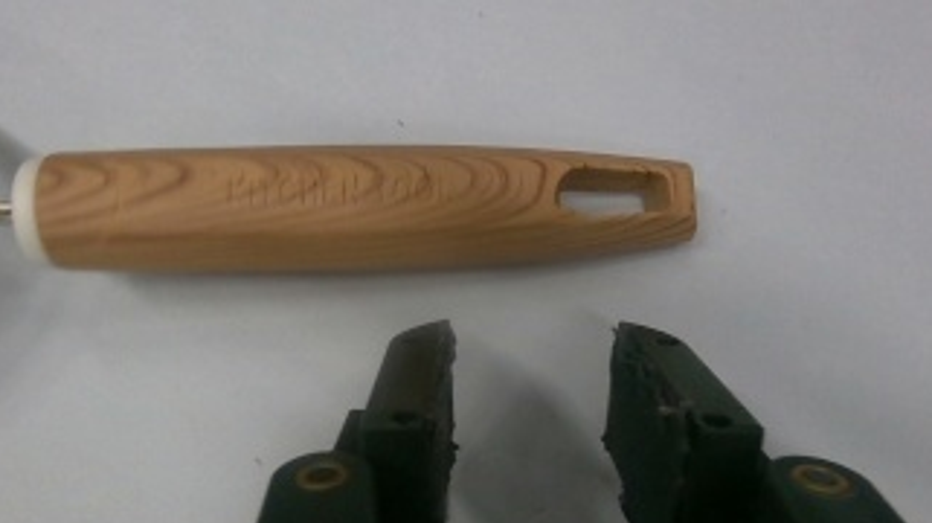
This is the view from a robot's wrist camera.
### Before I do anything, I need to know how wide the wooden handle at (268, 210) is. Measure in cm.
2.2 cm

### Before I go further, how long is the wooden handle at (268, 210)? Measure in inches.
4.7 in

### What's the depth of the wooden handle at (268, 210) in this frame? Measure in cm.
11.1 cm

